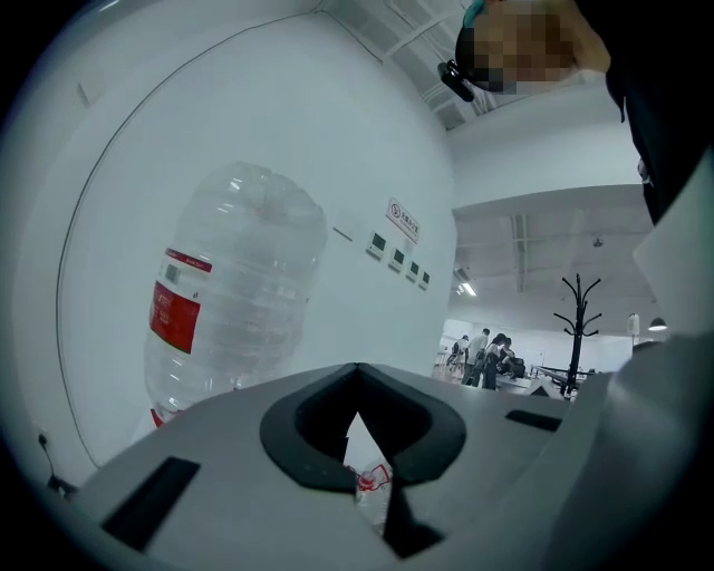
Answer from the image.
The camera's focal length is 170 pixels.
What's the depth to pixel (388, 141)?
It's 70.1 cm away.

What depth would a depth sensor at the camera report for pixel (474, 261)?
Maybe 380.5 cm.

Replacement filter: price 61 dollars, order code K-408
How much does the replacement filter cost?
61 dollars

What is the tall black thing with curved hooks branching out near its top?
It is a coat stand.

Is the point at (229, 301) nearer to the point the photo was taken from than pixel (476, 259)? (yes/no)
Yes

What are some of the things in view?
Clear bottle, wall panels, sign, coat stand, people

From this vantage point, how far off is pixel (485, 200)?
About 95.7 cm from the camera.

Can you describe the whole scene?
This is a wide, fisheye view of a bright indoor space with white walls and exposed ceiling beams. A large clear container with a red label stands out on the left, and a gray and black gripper part fills the bottom. Several people are gathered in the background on the right.

